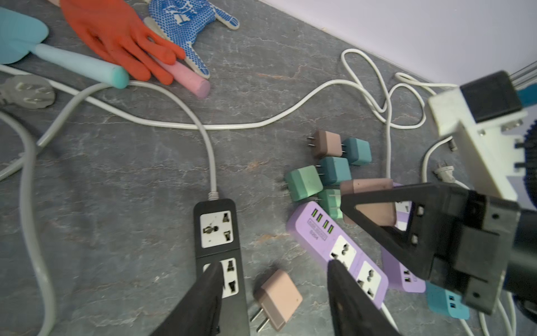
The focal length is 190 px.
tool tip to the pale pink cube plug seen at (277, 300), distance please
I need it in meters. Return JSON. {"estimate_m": 0.158}
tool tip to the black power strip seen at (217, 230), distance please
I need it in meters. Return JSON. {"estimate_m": 0.140}
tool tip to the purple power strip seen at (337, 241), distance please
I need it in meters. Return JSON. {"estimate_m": 0.200}
